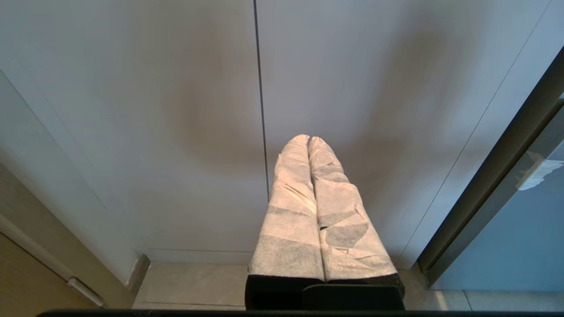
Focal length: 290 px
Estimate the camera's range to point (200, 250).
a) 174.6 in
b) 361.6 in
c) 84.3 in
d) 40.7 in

d)

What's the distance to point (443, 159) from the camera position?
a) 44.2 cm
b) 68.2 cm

b)

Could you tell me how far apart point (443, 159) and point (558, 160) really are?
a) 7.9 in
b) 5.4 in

a)

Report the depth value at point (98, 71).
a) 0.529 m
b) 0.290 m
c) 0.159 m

a)

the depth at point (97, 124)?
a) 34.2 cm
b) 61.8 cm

b)

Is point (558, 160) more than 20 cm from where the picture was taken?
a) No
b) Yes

b)

